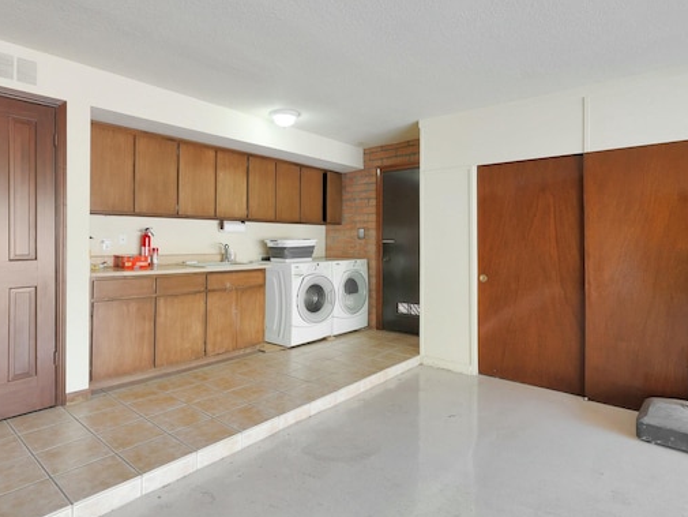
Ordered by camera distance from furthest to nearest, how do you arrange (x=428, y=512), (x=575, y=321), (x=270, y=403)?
(x=575, y=321) > (x=270, y=403) > (x=428, y=512)

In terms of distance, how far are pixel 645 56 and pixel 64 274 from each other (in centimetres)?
409

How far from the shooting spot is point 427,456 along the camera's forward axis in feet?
8.16

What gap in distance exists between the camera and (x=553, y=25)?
2352mm

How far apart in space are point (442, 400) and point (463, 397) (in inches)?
7.8

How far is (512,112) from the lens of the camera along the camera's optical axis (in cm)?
366

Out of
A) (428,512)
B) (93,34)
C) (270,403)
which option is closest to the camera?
(428,512)

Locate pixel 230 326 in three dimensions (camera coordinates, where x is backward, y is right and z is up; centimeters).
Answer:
(-406, -110, -66)

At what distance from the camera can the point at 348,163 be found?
5.20 metres

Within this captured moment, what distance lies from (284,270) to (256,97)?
1.75 metres

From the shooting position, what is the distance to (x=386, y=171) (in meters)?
5.29

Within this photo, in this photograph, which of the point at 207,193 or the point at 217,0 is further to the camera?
the point at 207,193

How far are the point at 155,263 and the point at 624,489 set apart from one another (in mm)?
3723

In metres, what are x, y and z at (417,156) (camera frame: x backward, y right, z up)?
(-4.97, 0.85, 1.20)

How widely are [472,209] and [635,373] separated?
174cm

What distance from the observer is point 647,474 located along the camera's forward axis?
238 centimetres

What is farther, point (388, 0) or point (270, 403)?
point (270, 403)

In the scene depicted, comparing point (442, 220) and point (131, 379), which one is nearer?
point (131, 379)

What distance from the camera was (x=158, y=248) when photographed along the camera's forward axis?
160 inches

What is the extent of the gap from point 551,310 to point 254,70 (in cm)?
301

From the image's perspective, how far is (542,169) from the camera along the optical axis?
3585mm

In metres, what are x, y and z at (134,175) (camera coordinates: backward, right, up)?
(-3.54, -1.82, 0.72)

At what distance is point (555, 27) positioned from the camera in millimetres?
2383
